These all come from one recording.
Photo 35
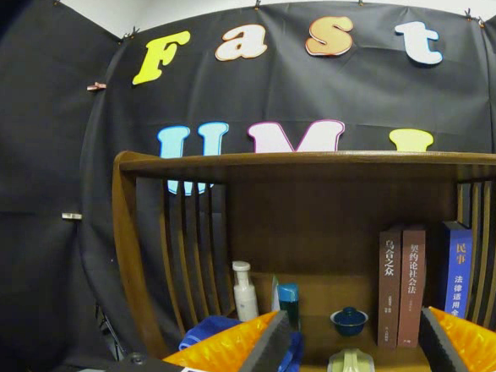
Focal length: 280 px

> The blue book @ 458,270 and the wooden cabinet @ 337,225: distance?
11.2 inches
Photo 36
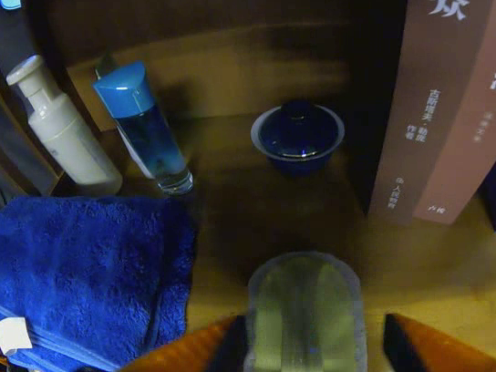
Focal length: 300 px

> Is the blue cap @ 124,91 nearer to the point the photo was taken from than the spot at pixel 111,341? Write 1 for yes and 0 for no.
0
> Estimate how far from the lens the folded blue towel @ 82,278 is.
6.3 inches
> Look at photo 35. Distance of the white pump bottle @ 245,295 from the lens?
20.1 inches
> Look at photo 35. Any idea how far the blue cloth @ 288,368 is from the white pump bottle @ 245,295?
7.6 inches
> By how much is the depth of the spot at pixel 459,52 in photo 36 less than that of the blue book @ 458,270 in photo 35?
8.9 inches
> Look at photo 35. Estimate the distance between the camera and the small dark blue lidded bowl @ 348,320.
17.7 inches
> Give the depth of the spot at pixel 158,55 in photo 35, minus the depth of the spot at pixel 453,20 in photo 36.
43.9 inches
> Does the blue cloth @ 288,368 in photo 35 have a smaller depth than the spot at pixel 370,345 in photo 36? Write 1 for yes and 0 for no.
0
